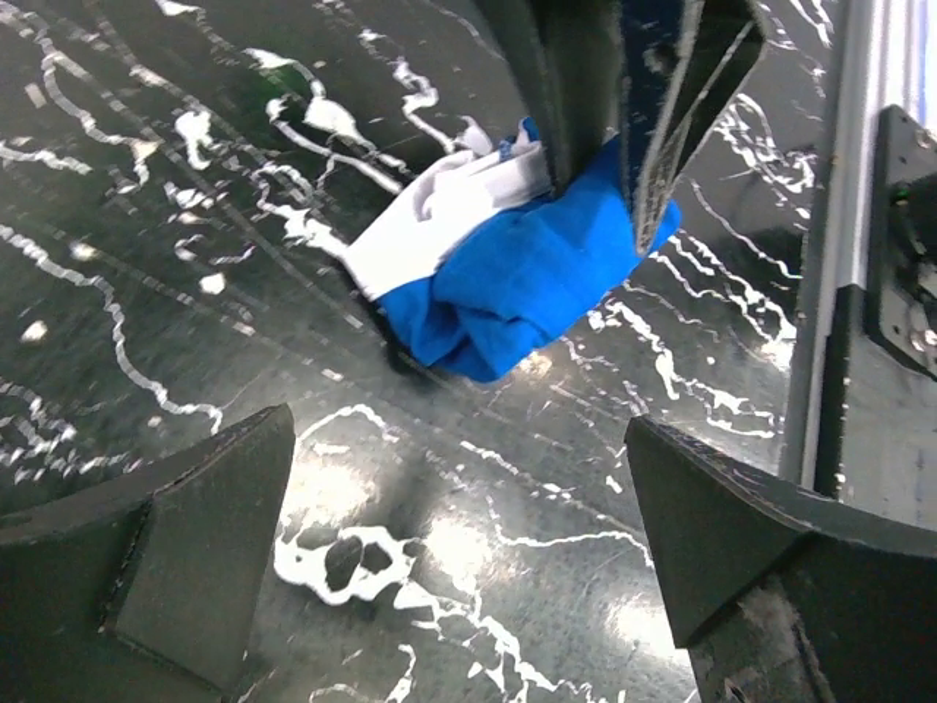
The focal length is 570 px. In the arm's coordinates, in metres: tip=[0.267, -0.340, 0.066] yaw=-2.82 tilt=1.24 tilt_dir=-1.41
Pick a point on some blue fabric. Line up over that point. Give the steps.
Blue fabric: pixel (545, 259)
Spot straight below the gripper: (400, 458)
Gap right in the picture: about 0.026 m
Gap up in the picture: about 0.057 m
Picture right, in the arm's axes = (cos(yaw), sin(yaw)) = (cos(-2.82), sin(-2.82)) = (-0.949, -0.316)
Picture up, in the arm's axes = (-sin(yaw), cos(yaw)) = (0.316, -0.949)
Move = gap right * picture right + gap up * picture up = 0.026 * (-0.949, -0.316) + 0.057 * (0.316, -0.949) = (-0.007, -0.062) m
New position = tip + move = (0.267, -0.340) + (-0.007, -0.062) = (0.260, -0.402) m
Distance to move = sqrt((-0.007)^2 + (-0.062)^2) = 0.062 m
Lined up already (within 0.02 m)? 0.062 >= 0.02, so no
